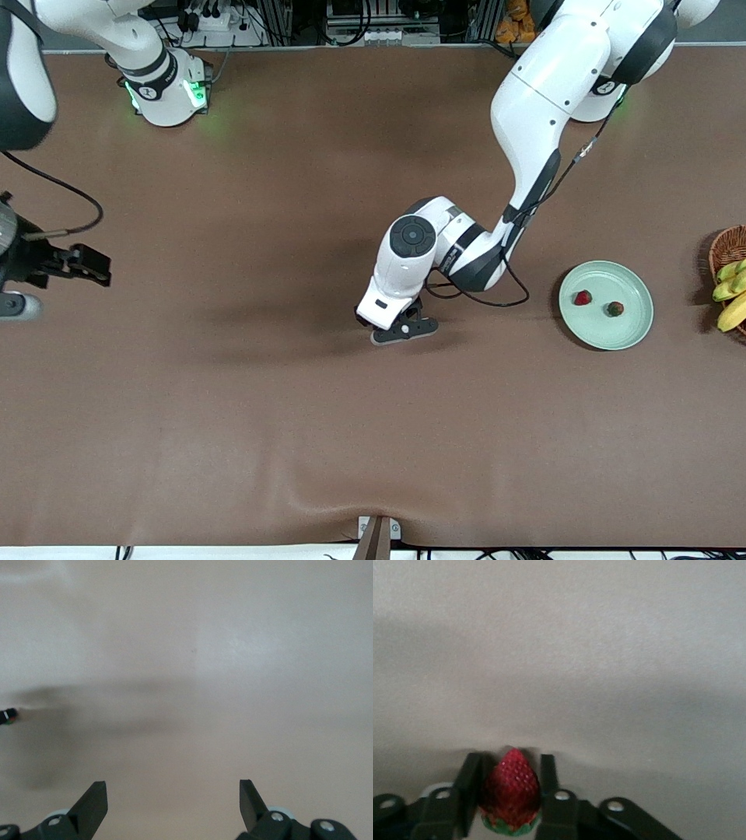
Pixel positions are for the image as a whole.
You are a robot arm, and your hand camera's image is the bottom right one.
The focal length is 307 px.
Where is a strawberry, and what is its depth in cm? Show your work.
Pixel: (510, 791)
Opposite edges: (510, 750), (510, 835)
Size in the image = 835 - 750 = 85 px
True size ≈ 3.8 cm
Depth = focal length * true size / size in the image = 307 * 3.8 / 85 = 13.7 cm
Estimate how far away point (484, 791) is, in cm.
14.3
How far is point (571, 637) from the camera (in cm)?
16.0
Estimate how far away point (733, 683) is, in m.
0.176
